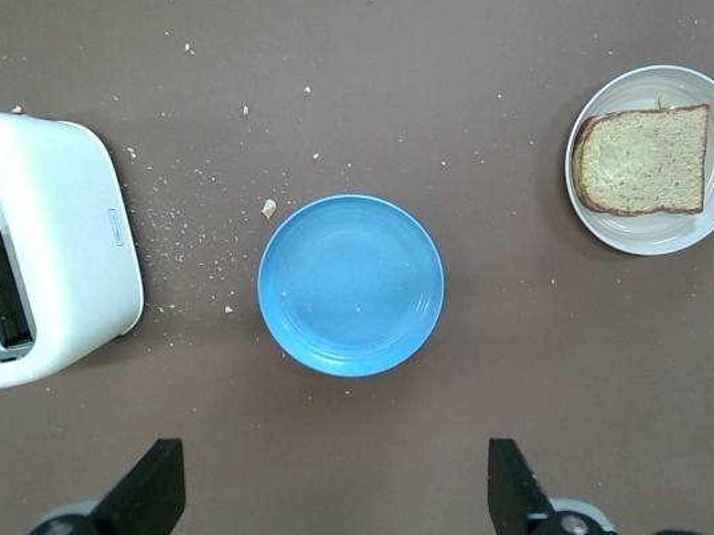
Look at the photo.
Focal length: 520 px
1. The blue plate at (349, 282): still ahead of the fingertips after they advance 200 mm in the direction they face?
yes
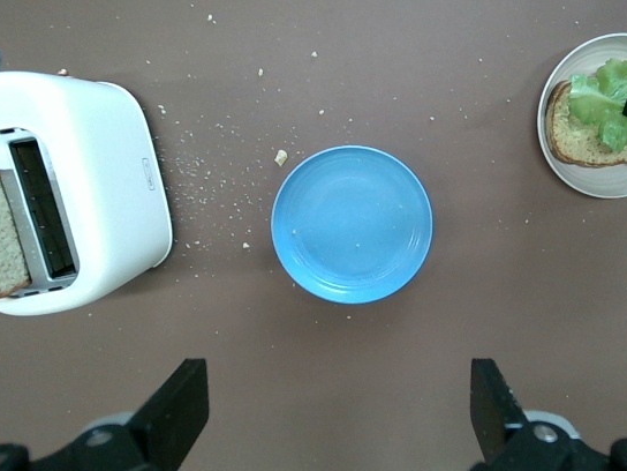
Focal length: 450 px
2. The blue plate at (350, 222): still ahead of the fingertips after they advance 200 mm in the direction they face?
yes
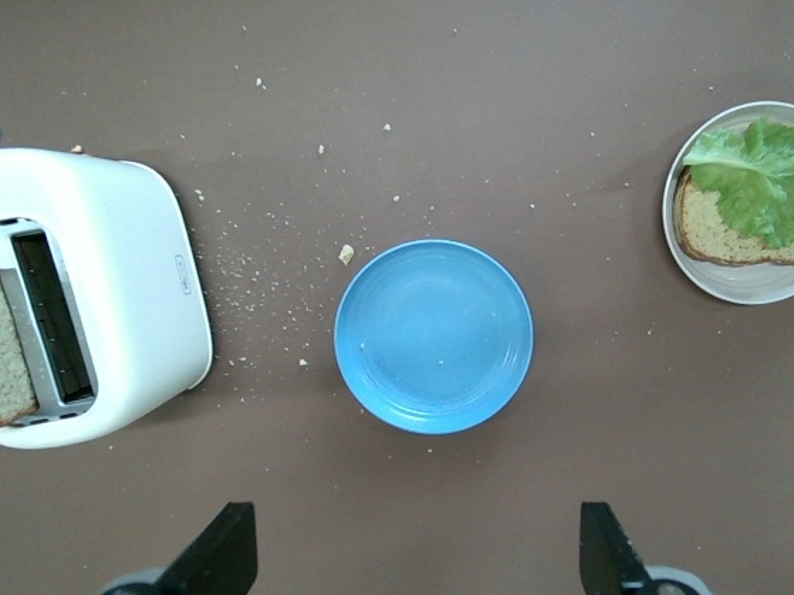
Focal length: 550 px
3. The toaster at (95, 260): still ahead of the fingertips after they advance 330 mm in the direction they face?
no
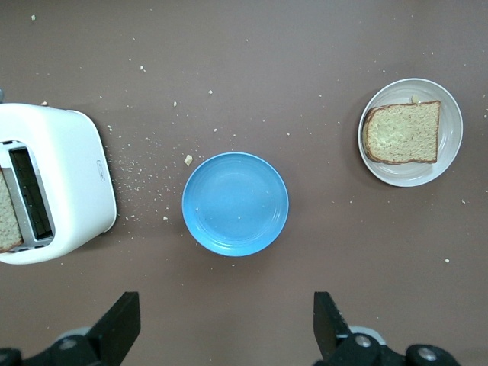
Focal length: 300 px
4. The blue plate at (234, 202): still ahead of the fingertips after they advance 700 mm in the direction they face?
no
